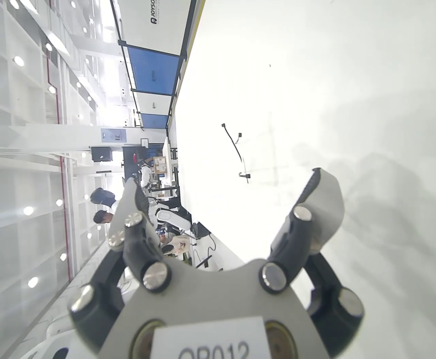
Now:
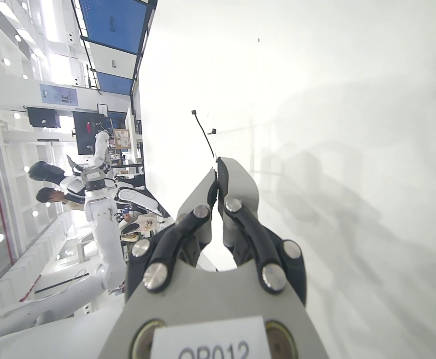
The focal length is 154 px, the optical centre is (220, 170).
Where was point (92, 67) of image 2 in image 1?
[137, 110]
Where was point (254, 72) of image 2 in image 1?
[269, 85]
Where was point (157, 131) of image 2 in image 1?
[191, 151]
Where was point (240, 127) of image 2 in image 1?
[262, 130]
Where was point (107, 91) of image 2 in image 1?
[148, 128]
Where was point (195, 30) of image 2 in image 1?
[220, 66]
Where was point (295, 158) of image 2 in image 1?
[309, 144]
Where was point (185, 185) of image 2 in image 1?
[217, 193]
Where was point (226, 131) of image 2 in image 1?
[250, 136]
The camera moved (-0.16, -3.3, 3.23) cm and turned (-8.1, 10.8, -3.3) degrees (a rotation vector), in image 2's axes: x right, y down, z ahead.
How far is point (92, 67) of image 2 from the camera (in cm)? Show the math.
Match in image 1: (137, 110)
Lens distortion: small
Without the rotation = (137, 110) rotated by (8.1, -10.8, 3.3) degrees = (91, 66)
Disparity in x = 91 - 92 = -1 px, too small to triangulate
Depth ≈ 366.2 cm
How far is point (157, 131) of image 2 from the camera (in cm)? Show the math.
Match in image 1: (191, 151)
Lens distortion: small
Without the rotation = (191, 151) rotated by (8.1, -10.8, 3.3) degrees = (160, 124)
Disparity in y = 124 - 131 = -7 px, too small to triangulate
Depth ≈ 51.7 cm
